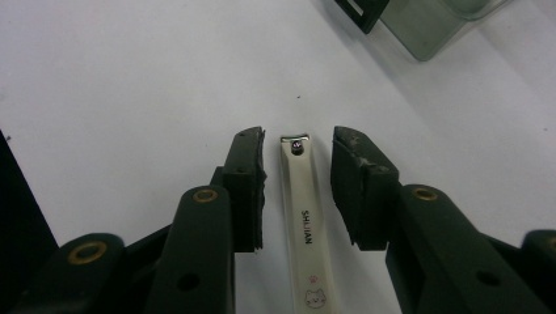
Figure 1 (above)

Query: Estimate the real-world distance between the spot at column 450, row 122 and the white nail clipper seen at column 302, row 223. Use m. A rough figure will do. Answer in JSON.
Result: {"answer_m": 0.08}
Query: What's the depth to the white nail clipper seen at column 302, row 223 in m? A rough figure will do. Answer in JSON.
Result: {"answer_m": 0.10}
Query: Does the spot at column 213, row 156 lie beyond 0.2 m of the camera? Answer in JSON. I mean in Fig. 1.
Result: {"answer": false}
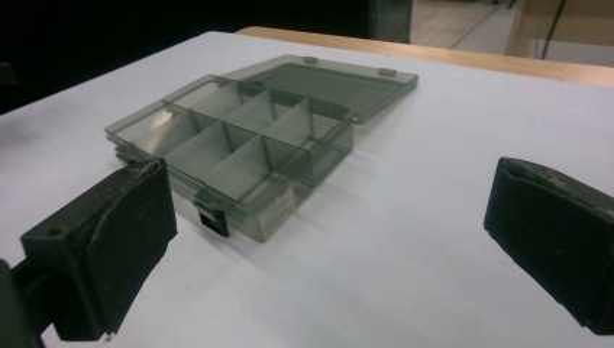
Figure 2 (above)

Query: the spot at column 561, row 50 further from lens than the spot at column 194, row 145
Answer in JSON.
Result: {"answer": true}
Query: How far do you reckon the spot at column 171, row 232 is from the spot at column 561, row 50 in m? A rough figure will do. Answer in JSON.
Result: {"answer_m": 1.79}
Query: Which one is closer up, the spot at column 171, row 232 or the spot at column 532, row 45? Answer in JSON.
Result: {"answer": "spot at column 171, row 232"}
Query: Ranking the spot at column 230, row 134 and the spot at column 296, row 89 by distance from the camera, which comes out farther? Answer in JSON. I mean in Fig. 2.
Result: {"answer": "spot at column 296, row 89"}
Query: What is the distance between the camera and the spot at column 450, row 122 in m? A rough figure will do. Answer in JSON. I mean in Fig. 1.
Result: {"answer_m": 0.12}
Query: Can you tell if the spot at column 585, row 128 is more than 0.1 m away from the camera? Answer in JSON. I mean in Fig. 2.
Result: {"answer": true}
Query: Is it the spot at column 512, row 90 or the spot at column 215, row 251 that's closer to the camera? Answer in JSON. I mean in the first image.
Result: {"answer": "spot at column 215, row 251"}
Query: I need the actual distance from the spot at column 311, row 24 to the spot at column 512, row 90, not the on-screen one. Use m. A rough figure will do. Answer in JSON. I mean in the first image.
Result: {"answer_m": 0.09}
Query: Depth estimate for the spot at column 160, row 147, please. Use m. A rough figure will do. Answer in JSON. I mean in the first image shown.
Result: {"answer_m": 0.12}
